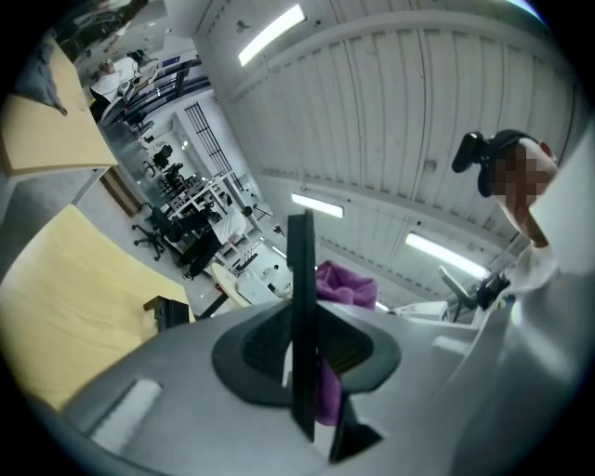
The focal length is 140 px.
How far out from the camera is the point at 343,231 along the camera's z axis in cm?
290.3

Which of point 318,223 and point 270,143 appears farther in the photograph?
point 318,223

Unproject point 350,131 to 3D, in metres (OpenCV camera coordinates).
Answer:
(0.633, -1.234, 1.402)

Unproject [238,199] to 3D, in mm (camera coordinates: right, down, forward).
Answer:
(-1336, -785, 2958)

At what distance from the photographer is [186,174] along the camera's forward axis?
19.583 ft

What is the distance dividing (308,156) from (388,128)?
1305 millimetres

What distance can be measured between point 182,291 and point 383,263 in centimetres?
318.0

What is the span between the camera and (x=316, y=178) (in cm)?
235.3

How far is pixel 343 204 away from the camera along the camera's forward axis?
2373mm

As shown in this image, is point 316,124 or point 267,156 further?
point 267,156

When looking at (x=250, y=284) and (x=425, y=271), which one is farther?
(x=425, y=271)

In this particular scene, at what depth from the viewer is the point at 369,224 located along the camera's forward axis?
7.407ft

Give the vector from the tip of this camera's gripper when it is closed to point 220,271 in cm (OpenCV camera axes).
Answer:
(-86.1, 36.3, 129.8)

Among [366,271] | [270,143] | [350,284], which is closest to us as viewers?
[350,284]

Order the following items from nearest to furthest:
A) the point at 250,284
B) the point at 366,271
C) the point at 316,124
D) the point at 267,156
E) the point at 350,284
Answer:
the point at 350,284
the point at 250,284
the point at 316,124
the point at 267,156
the point at 366,271

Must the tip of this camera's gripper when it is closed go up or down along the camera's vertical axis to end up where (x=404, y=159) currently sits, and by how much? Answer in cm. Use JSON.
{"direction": "up", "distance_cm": 87.2}

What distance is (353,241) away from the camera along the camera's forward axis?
2.879 meters

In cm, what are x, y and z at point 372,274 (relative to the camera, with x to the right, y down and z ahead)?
(183.8, 100.3, 316.8)

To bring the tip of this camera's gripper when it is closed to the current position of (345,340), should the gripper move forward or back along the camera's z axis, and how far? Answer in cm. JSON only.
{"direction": "back", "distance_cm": 3.9}

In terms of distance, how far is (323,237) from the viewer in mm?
3706

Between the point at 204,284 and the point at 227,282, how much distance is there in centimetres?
170.4

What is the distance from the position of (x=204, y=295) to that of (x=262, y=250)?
136.97 inches

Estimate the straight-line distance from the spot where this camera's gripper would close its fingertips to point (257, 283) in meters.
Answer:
1.455

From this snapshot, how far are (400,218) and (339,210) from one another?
2.925 ft

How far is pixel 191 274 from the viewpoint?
2100mm

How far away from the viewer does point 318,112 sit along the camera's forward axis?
1471 mm

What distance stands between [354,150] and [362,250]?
2.060 meters
